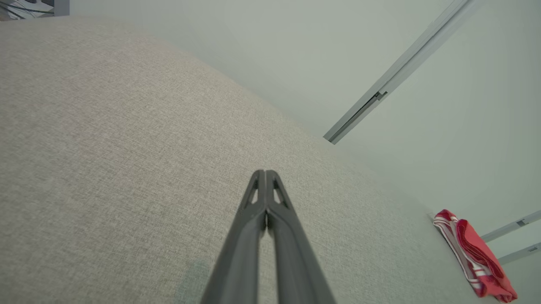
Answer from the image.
Of the spot at column 406, row 143 and the spot at column 419, row 52, the one with the larger depth is the spot at column 406, row 143.
Looking through the camera, the spot at column 185, row 30 is about 63.2 centimetres away.
In the comparison between the spot at column 62, row 58 and the spot at column 281, row 75, the closer to the camera is the spot at column 62, row 58.
The spot at column 351, row 39 has a depth from the camera of 60.3 centimetres.
The distance separating the spot at column 406, row 143 and the spot at column 281, row 75 is roughly 54.5 centimetres.
